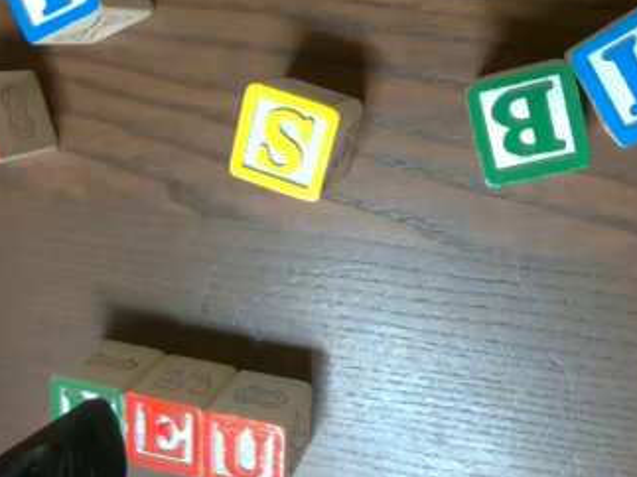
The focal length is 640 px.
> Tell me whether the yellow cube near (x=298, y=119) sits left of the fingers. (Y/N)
Y
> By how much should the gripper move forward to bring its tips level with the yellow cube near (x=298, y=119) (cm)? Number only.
11.1
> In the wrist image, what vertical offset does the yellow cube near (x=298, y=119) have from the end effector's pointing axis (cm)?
1.5 up
